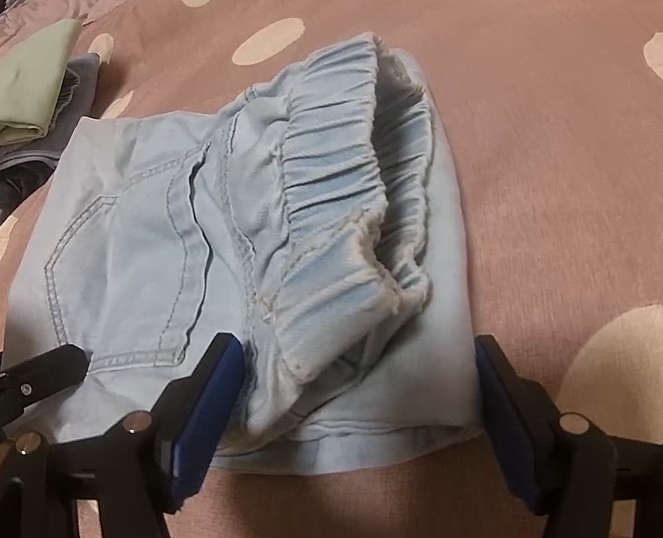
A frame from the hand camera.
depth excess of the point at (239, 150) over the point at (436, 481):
1.5 in
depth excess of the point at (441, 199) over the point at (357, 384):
0.9 in
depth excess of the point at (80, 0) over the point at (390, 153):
22.3 in
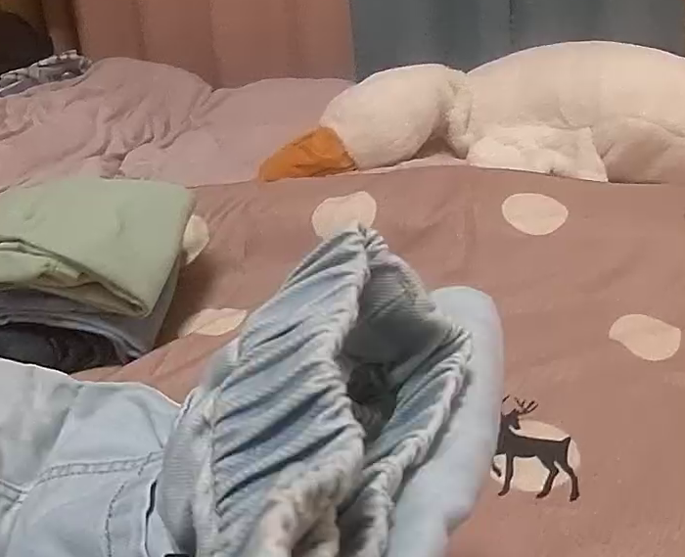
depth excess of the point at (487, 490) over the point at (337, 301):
8.6 in
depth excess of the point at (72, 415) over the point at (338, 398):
3.5 in
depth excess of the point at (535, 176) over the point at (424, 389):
20.5 in
